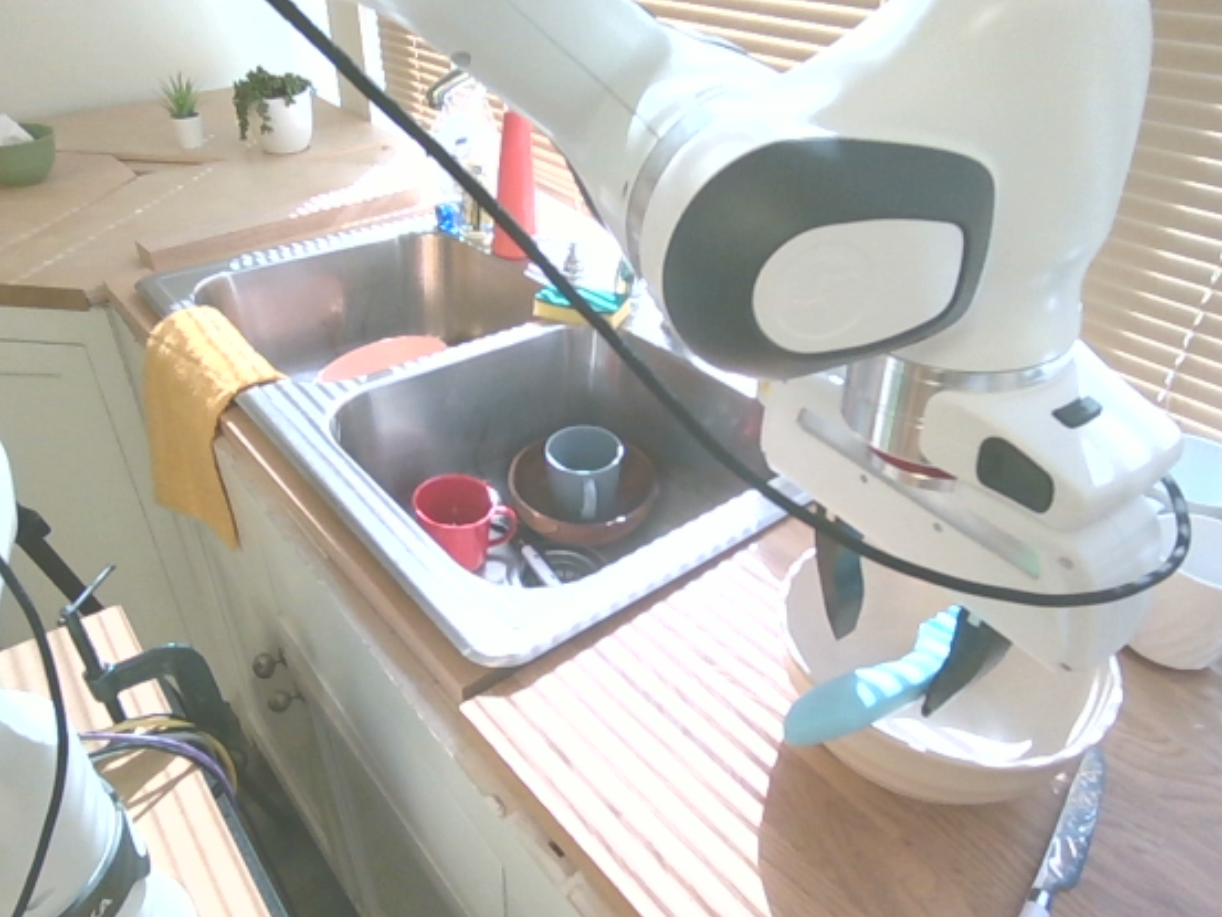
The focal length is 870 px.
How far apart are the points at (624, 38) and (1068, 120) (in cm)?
16.3
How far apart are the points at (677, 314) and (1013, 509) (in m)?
0.159
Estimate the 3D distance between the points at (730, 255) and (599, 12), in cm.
13.2
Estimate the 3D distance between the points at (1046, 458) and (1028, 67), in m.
0.132
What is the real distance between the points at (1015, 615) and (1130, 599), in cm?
4.5
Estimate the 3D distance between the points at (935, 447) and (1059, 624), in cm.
8.9
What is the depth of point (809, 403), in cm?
44.3
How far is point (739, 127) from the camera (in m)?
0.274
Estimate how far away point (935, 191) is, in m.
0.264
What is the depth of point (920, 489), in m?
0.395
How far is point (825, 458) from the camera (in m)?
0.444
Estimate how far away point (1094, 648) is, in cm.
34.2
